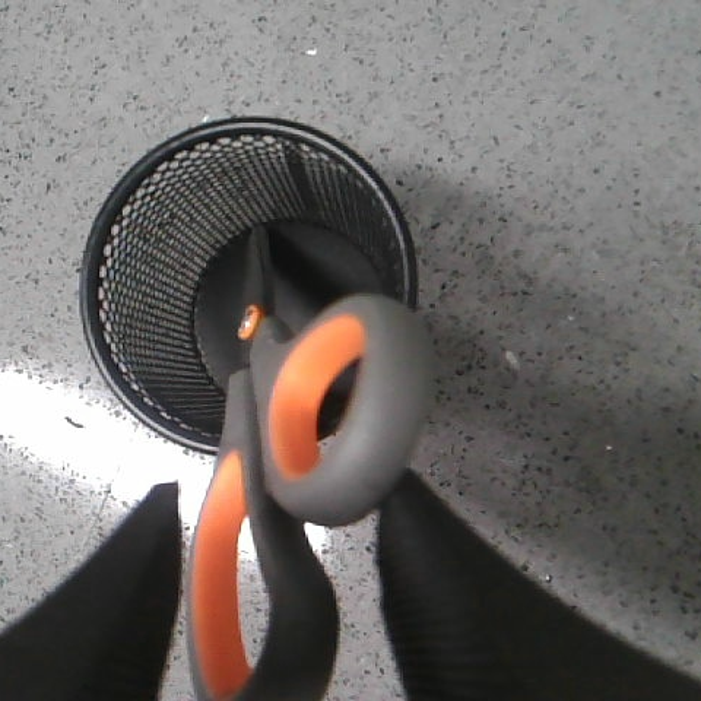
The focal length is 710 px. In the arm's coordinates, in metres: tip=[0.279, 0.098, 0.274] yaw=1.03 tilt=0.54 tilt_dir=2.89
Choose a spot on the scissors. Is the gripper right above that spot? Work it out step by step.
Scissors: pixel (282, 481)
Where the gripper would land: (287, 529)
Gap right in the image ≈ 0.002 m
Gap up in the image ≈ 0.008 m
Image right, in the arm's axes = (cos(yaw), sin(yaw)) = (cos(1.03), sin(1.03)) = (0.515, 0.857)
Image up, in the arm's axes = (-sin(yaw), cos(yaw)) = (-0.857, 0.515)
Move = gap right * image right + gap up * image up = 0.002 * (0.515, 0.857) + 0.008 * (-0.857, 0.515) = (-0.006, 0.006) m
Goal = tip + move = (0.279, 0.098) + (-0.006, 0.006) = (0.273, 0.104) m
Length of the move = sqrt((-0.006)^2 + 0.006^2) = 0.008 m
Lined up (within 0.02 m)? 0.008 < 0.02, so yes
